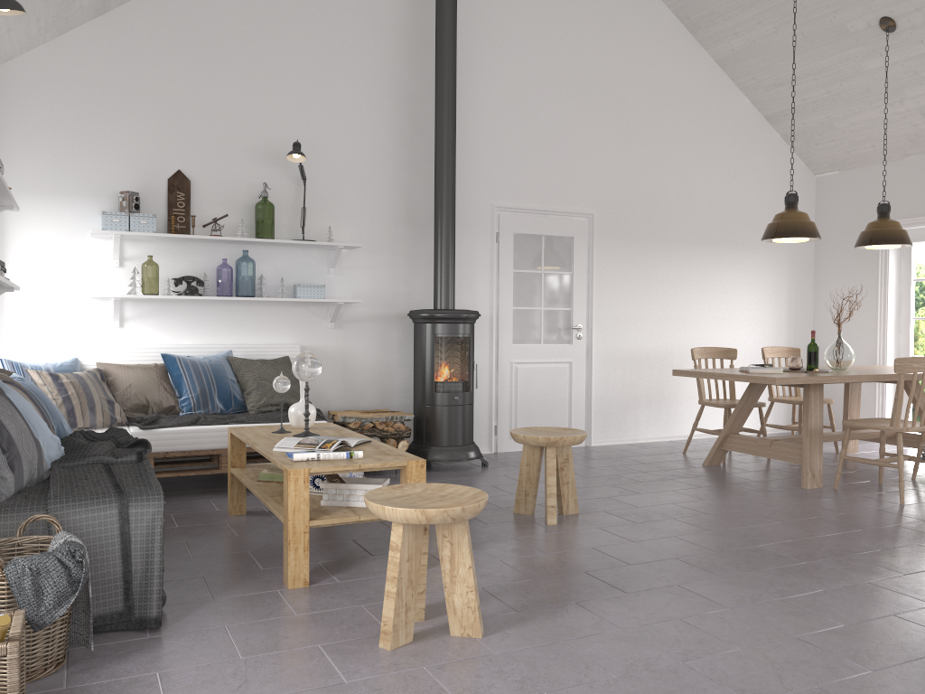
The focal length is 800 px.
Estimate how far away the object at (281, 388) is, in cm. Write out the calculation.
Endpoints: (282, 373), (281, 433)
Real size ≈ 32.5 cm
Apparent size = √((282 - 281)² + (433 - 373)²) = 60 px
Distance from the camera = focal length · real size / apparent size = 800 · 32.5 / 60 = 433.3 cm
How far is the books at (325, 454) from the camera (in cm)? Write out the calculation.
Endpoints: (288, 456), (363, 454)
Real size ≈ 32.9 cm
Apparent size = √((363 - 288)² + (456 - 454)²) = 75 px
Distance from the camera = focal length · real size / apparent size = 800 · 32.9 / 75 = 350.9 cm
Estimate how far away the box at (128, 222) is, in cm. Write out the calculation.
Endpoints: (101, 220), (156, 223)
Real size ≈ 36.8 cm
Apparent size = √((156 - 101)² + (223 - 220)²) = 55 px
Distance from the camera = focal length · real size / apparent size = 800 · 36.8 / 55 = 535.3 cm
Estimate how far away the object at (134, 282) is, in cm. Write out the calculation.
Endpoints: (135, 266), (130, 295)
Real size ≈ 19.5 cm
Apparent size = √((135 - 130)² + (295 - 266)²) = 29 px
Distance from the camera = focal length · real size / apparent size = 800 · 19.5 / 29 = 537.9 cm
